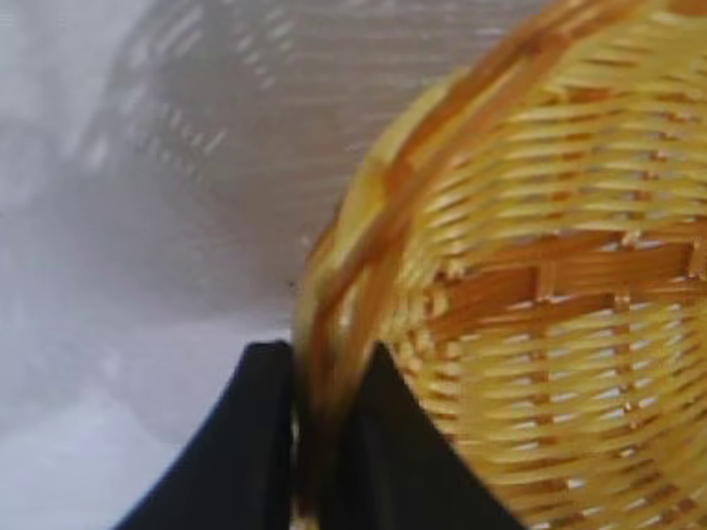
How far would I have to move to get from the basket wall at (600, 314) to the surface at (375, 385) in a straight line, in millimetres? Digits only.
97
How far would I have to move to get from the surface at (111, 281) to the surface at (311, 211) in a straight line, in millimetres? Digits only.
43
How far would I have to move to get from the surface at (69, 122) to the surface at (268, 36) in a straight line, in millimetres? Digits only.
42
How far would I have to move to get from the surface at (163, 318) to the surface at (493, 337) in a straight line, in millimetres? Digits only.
66
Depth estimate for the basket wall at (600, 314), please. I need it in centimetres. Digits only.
19.3
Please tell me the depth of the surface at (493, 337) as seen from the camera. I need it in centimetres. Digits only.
18.5
